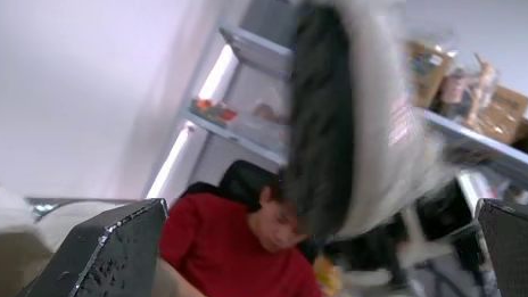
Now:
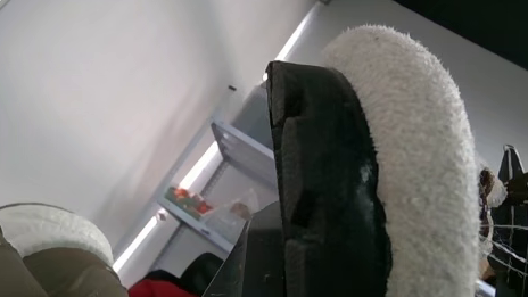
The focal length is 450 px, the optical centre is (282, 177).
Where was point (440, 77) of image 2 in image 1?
moved
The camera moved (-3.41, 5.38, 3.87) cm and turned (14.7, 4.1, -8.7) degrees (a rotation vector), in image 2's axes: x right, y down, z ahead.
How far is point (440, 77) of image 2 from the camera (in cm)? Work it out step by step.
In image 1: it moved, so can't triangulate
Depth ≈ 6.3 cm
